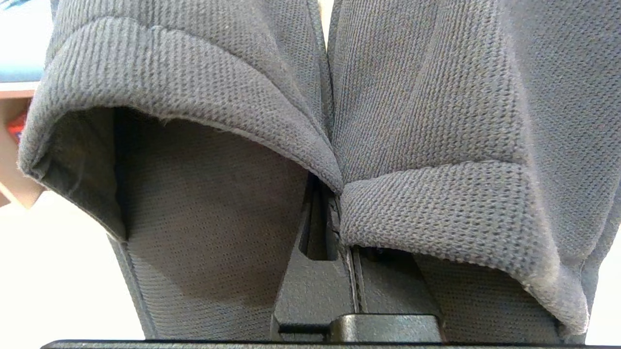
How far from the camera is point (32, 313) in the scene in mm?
667

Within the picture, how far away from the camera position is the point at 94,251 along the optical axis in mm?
730

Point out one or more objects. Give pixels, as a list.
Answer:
- grey slippers (427,145)

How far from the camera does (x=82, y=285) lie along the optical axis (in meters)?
0.698

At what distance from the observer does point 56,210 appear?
0.817 metres

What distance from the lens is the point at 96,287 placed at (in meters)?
0.704

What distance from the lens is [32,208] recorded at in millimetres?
825

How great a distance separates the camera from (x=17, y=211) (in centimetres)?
82.0
